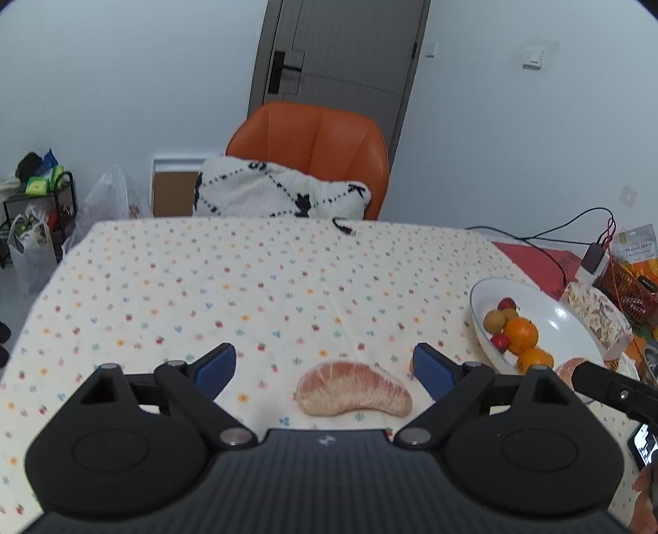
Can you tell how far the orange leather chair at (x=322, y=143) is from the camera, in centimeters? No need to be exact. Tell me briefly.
Roughly 87 centimetres from the viewpoint.

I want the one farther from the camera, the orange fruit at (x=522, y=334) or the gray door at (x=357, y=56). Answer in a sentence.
It's the gray door.

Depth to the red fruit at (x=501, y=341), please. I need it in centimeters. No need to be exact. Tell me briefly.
27 centimetres from the camera.

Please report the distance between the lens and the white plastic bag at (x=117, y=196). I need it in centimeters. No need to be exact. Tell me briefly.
Around 116 centimetres.

